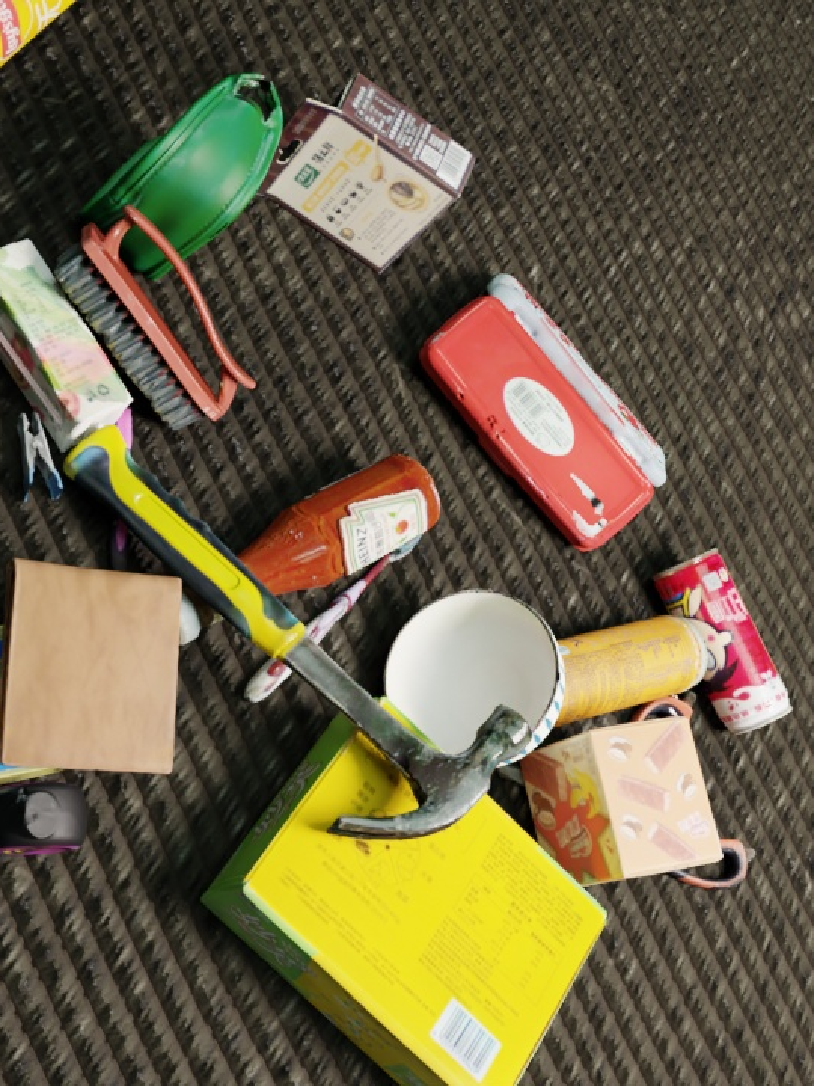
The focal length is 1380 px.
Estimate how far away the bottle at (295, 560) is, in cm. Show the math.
Opposite edges: (180, 614), (436, 485)
True size ≈ 18.6 cm
Size in the image = √((436 - 180)² + (614 - 485)²) = 287 px
Distance from the camera = focal length · true size / size in the image = 1380 · 18.6 / 287 = 89.4 cm
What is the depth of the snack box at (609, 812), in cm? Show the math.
Opposite edges: (532, 821), (706, 786)
True size ≈ 11.7 cm
Size in the image = √((706 - 532)² + (821 - 786)²) = 177 px
Distance from the camera = focal length · true size / size in the image = 1380 · 11.7 / 177 = 91.2 cm
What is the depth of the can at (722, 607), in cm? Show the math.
Opposite edges: (682, 561), (763, 727)
True size ≈ 13.9 cm
Size in the image = √((763 - 682)² + (727 - 561)²) = 185 px
Distance from the camera = focal length · true size / size in the image = 1380 · 13.9 / 185 = 103.7 cm
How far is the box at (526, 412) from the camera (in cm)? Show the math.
Opposite edges: (457, 312), (633, 518)
True size ≈ 20.3 cm
Size in the image = √((633 - 457)² + (518 - 312)²) = 271 px
Distance from the camera = focal length · true size / size in the image = 1380 · 20.3 / 271 = 103.4 cm
